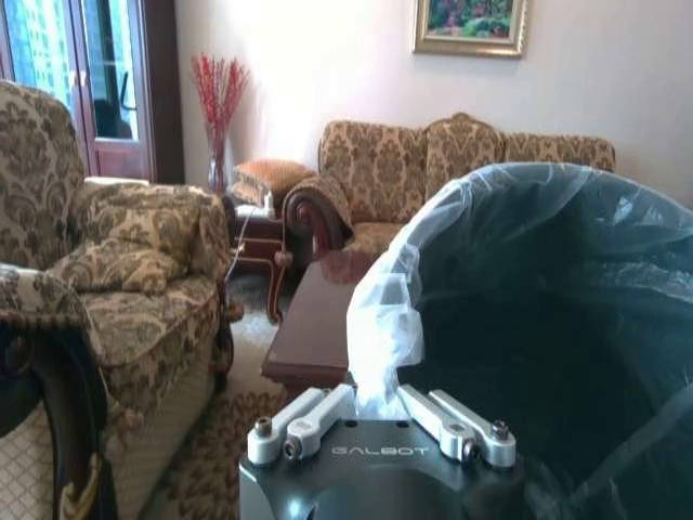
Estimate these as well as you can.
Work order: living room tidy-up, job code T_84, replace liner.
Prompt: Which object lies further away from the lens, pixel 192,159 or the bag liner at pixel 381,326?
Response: pixel 192,159

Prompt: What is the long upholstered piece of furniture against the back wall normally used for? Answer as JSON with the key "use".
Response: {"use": "sitting"}

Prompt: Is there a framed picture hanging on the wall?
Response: Yes, a framed picture hangs on the wall.

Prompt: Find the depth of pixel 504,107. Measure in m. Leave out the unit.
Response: 2.71

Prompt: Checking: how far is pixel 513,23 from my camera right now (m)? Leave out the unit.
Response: 2.59

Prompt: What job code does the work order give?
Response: T_84

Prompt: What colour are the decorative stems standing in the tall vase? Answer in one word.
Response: Red

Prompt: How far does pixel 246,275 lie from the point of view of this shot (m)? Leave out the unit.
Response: 2.66

